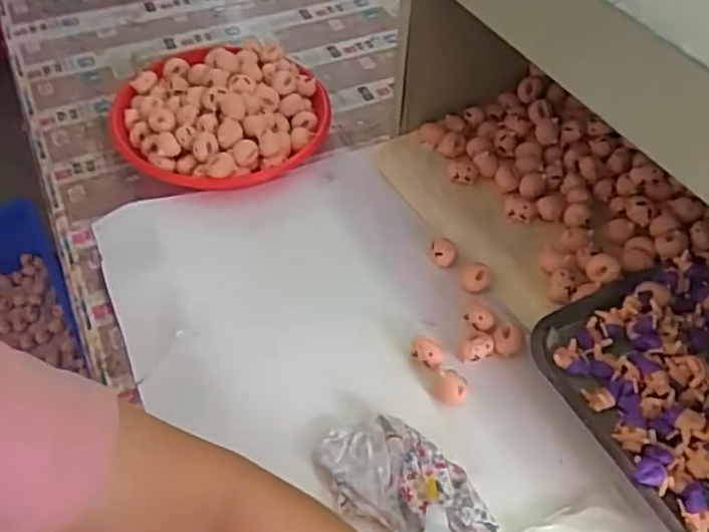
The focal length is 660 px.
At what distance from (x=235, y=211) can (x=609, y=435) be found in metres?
0.403

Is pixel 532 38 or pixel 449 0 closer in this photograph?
pixel 532 38

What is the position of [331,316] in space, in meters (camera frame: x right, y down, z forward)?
(-0.020, 0.045, 0.591)

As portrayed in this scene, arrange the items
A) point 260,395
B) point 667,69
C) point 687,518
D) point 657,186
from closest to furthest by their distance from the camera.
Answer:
1. point 667,69
2. point 687,518
3. point 260,395
4. point 657,186

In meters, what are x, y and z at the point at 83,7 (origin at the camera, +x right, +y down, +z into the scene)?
(-0.384, -0.367, 0.942)

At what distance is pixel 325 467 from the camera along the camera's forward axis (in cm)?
49.7

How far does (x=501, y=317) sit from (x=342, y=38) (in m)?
0.493

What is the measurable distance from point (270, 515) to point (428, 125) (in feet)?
1.649

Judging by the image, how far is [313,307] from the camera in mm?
597

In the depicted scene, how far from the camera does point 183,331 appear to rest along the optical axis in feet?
1.893

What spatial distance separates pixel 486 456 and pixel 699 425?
0.158 metres

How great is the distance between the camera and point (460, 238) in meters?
0.661

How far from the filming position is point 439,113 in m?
0.771

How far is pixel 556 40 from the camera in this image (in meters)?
0.462

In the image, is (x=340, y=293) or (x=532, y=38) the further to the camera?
(x=340, y=293)

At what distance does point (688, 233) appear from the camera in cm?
61.1

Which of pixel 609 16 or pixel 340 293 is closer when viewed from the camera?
pixel 609 16

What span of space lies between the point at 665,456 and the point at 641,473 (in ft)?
0.106

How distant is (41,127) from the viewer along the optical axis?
763 mm

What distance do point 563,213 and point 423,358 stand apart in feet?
0.732

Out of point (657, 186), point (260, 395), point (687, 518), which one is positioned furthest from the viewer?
point (657, 186)

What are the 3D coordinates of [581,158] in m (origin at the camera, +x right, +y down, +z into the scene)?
(0.239, -0.113, 0.695)

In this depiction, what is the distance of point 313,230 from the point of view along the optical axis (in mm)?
659
